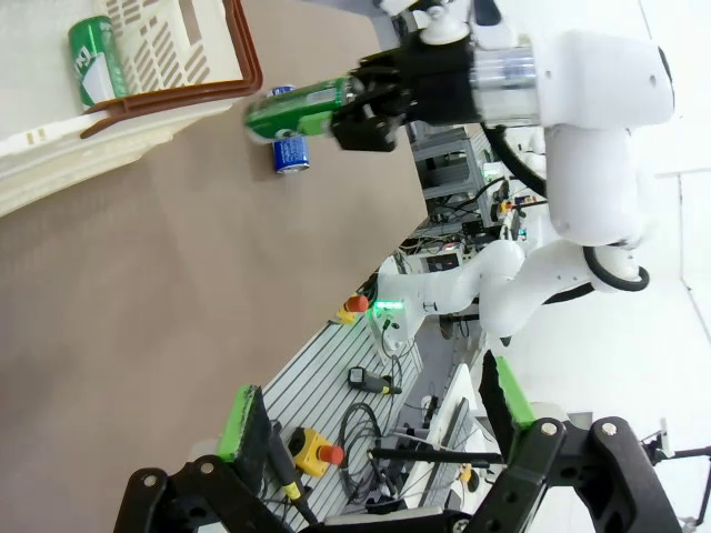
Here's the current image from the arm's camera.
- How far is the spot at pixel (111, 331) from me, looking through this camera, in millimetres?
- Approximately 366mm.
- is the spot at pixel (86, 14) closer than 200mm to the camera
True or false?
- False.
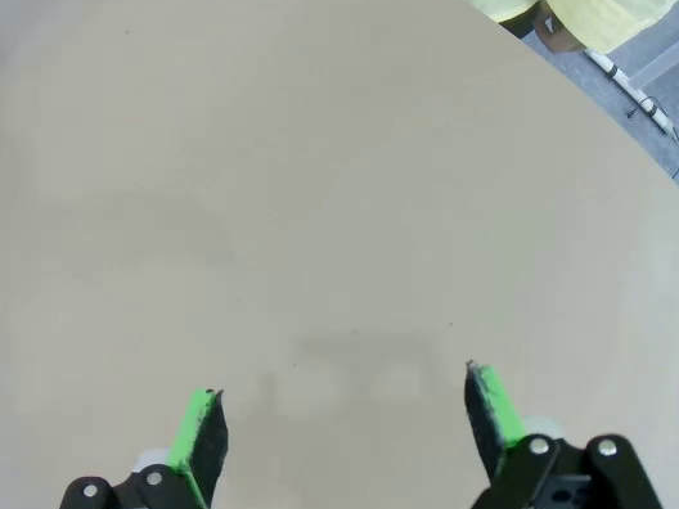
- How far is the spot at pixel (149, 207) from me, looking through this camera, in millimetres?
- Approximately 259mm.
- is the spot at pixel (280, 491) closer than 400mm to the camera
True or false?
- True.
